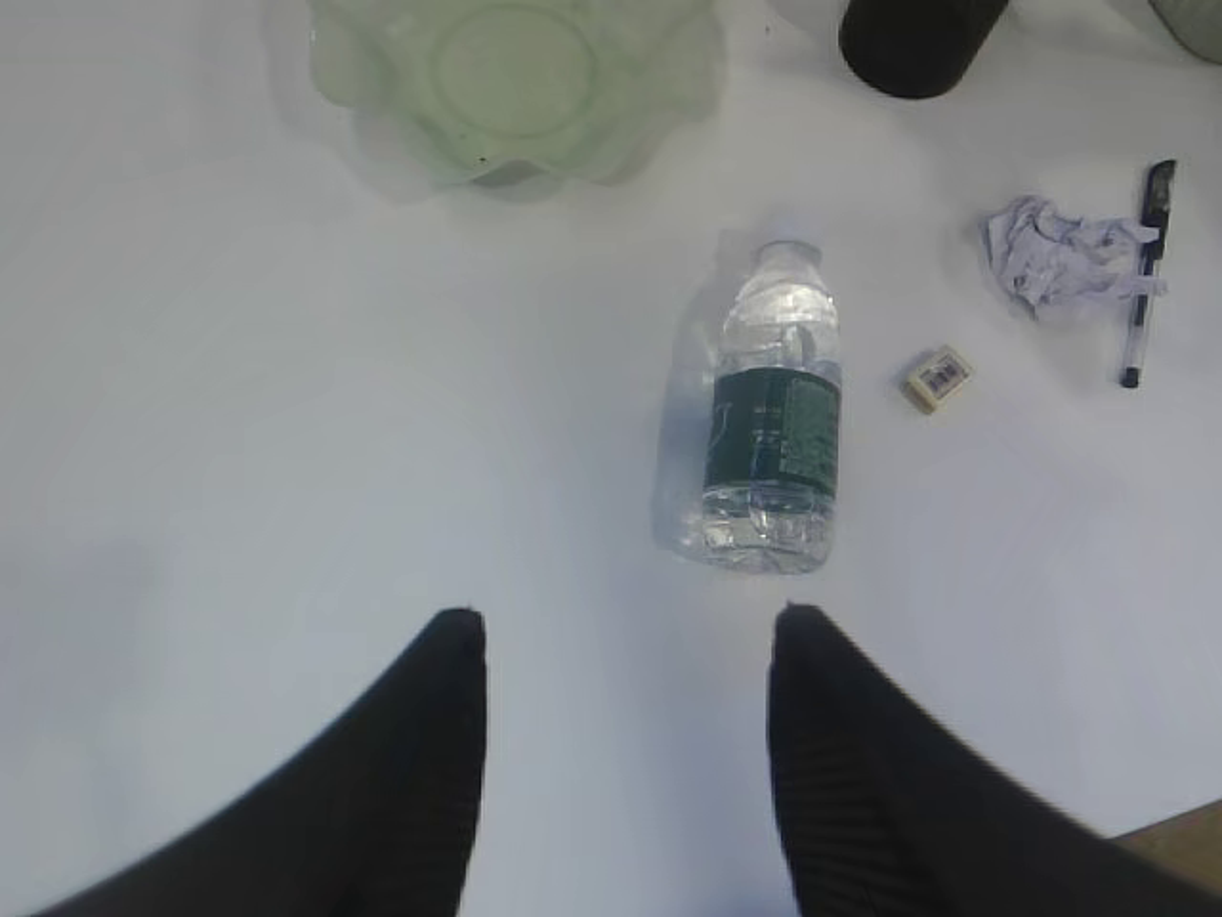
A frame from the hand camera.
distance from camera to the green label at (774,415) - 41.3 centimetres
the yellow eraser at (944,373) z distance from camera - 47.9 centimetres
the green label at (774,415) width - 5.5 centimetres
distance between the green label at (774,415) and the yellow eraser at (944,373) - 12.0 centimetres
